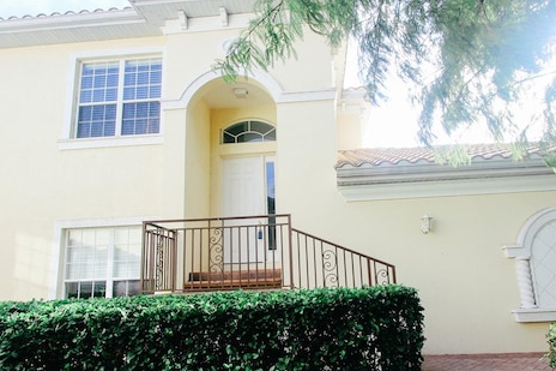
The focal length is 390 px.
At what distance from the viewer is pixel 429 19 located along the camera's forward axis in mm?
3922

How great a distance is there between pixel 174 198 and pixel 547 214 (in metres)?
6.87

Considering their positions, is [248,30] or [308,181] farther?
[308,181]

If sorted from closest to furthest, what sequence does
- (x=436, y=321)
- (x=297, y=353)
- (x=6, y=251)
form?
1. (x=297, y=353)
2. (x=436, y=321)
3. (x=6, y=251)

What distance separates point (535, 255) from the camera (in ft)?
21.4

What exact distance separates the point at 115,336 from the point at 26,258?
5.67 m

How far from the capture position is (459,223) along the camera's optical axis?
271 inches

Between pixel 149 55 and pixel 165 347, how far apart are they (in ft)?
23.7

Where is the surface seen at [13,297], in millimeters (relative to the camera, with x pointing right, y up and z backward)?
(-5046, -2157, -7783)

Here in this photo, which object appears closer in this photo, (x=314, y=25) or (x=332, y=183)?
(x=314, y=25)

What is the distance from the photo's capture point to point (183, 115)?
8235 millimetres

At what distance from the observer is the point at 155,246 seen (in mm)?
6849

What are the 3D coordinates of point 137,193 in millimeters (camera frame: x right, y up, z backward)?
(-2814, -187, -8141)

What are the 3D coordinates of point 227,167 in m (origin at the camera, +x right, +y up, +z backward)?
(-1.16, 0.40, -9.24)

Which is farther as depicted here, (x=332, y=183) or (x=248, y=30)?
(x=332, y=183)

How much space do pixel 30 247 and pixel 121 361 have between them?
5.75 metres

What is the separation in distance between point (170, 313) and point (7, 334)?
53.9 inches

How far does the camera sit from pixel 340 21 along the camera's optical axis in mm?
4122

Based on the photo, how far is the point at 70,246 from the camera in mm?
8119

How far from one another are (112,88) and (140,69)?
0.75m

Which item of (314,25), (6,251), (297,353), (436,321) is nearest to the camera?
(297,353)

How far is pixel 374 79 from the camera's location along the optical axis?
4.27 meters

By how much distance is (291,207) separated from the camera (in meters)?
7.43
